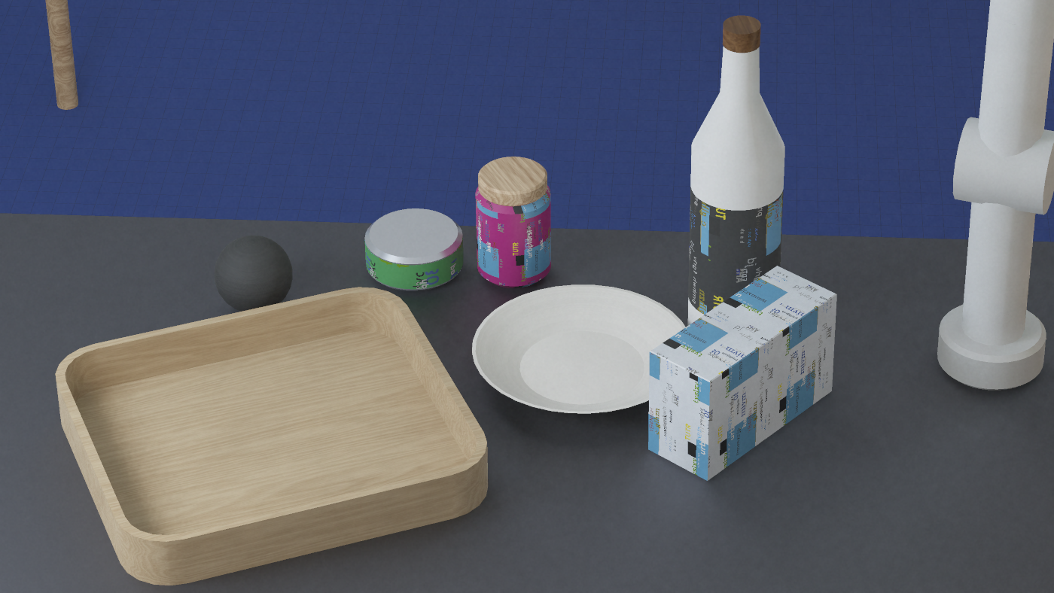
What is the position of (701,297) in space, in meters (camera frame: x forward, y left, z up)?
(2.662, -0.145, -0.001)

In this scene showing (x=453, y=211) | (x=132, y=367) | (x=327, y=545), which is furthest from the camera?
(x=453, y=211)

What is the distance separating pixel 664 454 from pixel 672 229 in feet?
4.679

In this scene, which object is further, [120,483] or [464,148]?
[464,148]

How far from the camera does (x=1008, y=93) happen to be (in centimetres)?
250.6

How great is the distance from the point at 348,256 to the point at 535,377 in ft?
0.813

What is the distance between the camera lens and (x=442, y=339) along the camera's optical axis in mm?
2713

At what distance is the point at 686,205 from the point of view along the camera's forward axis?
4.024 meters

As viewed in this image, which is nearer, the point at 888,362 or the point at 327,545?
the point at 327,545

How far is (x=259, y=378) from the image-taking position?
266.5cm

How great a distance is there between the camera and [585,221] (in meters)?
3.997

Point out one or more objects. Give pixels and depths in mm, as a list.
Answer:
- bottle (735, 180): 2581 mm
- box (741, 372): 2523 mm

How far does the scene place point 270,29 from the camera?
14.422 feet

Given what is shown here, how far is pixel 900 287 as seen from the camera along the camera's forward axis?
2768 mm

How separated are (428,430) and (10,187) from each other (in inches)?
63.03

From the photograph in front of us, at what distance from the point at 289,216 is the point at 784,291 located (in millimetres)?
1512

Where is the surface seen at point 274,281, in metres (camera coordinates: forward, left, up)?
(2.711, 0.213, 0.013)

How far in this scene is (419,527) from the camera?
2.507m
